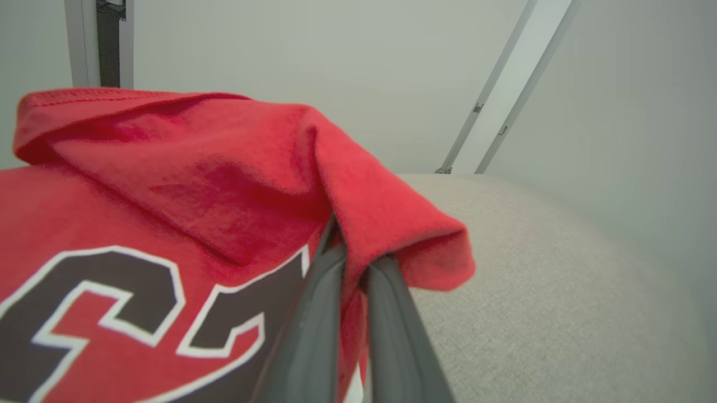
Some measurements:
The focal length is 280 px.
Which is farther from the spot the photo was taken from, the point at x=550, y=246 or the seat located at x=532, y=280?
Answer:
point at x=550, y=246
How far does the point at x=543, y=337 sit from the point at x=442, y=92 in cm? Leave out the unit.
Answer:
85.2
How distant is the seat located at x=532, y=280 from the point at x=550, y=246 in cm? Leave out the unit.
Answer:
12.5
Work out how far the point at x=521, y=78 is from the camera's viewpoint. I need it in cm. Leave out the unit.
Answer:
102.9
